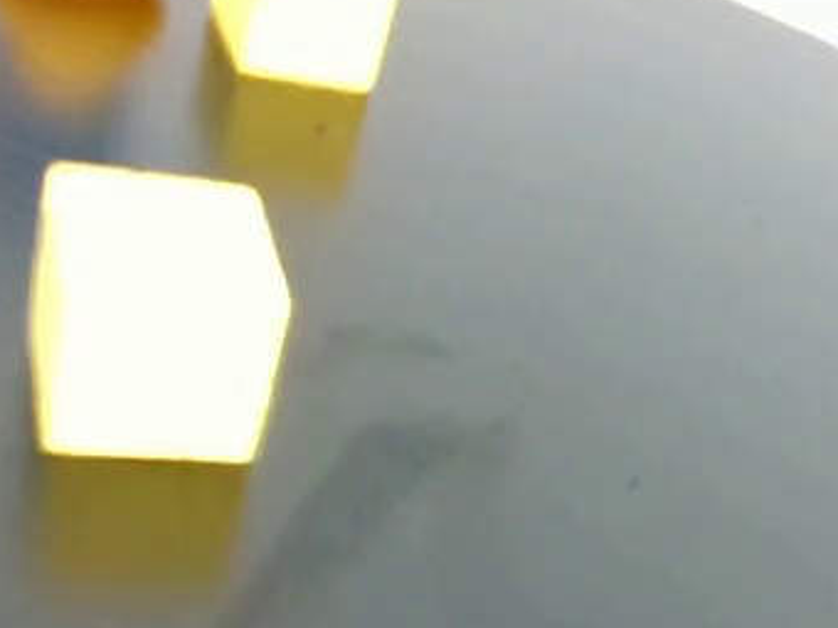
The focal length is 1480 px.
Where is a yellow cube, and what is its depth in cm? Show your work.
Location: (158, 291)
Endpoints: (147, 456), (171, 176)
Apparent size = √((171 − 147)² + (456 − 176)²) = 281 px
Real size ≈ 5.1 cm
Depth = focal length × real size ÷ apparent size = 1480 × 5.1 ÷ 281 = 26.9 cm
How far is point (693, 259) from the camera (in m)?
0.41
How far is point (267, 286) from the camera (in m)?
0.26
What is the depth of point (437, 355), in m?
0.33
